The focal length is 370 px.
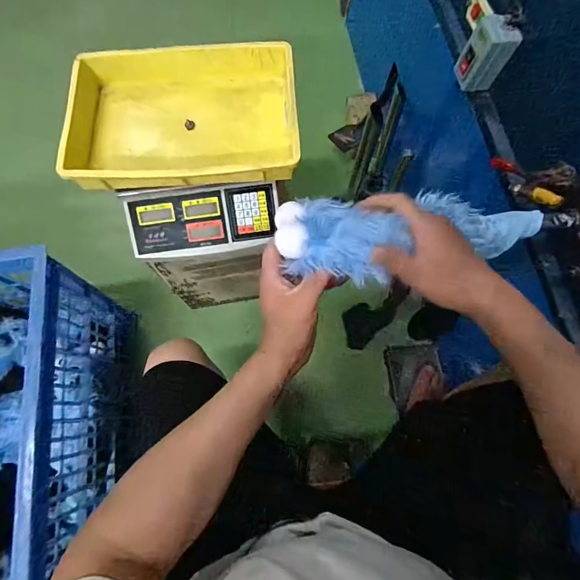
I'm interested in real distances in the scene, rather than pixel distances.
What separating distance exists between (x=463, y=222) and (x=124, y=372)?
2.839 feet

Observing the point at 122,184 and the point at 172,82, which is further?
the point at 172,82

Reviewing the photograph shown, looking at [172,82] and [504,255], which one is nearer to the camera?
[504,255]

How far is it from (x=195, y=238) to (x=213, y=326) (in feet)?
1.783

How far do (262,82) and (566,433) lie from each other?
0.650 m

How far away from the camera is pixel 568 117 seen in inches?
20.43

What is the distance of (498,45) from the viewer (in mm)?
565

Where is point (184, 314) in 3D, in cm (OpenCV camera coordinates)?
(-34.1, 7.3, 117.6)

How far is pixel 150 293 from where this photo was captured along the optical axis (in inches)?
46.77

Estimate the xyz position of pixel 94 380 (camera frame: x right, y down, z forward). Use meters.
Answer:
(-0.427, 0.193, 0.802)

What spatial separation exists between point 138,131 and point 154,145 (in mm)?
53

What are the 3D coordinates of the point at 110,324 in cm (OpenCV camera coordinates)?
(-44.3, 8.2, 90.1)

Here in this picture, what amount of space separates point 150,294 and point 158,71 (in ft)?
2.300

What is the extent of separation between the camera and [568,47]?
509 millimetres

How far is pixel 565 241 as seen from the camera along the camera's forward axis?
1.707ft

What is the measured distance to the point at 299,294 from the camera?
382 millimetres

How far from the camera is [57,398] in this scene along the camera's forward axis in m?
0.661

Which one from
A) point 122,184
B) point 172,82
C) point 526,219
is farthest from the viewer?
point 172,82

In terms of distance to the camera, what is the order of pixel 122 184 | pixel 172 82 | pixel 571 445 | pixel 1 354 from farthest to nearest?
1. pixel 1 354
2. pixel 172 82
3. pixel 122 184
4. pixel 571 445

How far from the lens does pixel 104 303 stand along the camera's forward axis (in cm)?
87.8

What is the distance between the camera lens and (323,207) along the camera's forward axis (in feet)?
1.201

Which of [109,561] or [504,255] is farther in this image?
[504,255]

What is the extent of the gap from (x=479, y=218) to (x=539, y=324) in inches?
5.72
